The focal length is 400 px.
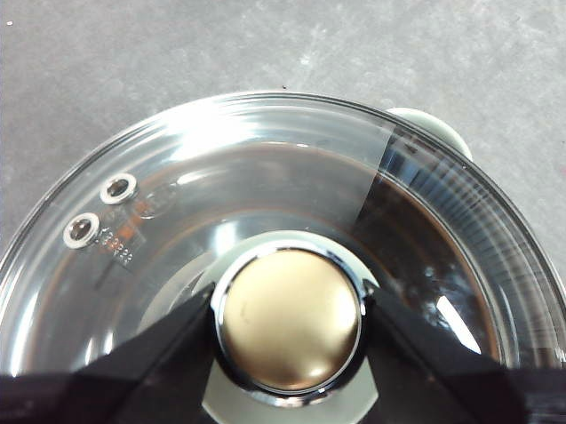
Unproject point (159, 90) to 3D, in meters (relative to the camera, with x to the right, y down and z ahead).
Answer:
(-0.115, -0.114, 0.381)

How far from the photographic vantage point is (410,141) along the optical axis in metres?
0.197

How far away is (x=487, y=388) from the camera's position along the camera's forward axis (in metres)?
0.066

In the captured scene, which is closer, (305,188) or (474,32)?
(305,188)

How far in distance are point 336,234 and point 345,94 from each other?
0.750 feet

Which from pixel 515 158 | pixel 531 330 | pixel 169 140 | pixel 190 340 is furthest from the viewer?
pixel 515 158

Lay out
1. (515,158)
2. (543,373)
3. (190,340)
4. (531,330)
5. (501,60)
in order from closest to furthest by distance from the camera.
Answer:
1. (543,373)
2. (190,340)
3. (531,330)
4. (515,158)
5. (501,60)

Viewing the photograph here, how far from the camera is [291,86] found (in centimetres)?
39.3

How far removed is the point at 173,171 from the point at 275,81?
231mm

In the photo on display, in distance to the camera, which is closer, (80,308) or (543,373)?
(543,373)

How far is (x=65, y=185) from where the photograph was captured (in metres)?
0.185

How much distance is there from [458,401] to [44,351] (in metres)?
0.161

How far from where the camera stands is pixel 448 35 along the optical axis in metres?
0.434

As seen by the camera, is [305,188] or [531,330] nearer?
[531,330]

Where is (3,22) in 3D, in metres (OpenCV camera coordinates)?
(-0.278, -0.188, 0.402)

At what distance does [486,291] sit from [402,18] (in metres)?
0.363

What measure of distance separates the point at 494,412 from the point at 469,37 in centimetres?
46.1

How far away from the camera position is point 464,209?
0.604 feet

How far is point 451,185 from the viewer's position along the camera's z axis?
0.188m

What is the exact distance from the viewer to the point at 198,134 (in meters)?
0.202

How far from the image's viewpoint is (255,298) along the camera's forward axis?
0.363ft

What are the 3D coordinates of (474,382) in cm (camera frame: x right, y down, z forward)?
(3.3, 3.0, 7.0)

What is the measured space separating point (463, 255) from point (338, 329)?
10.0cm
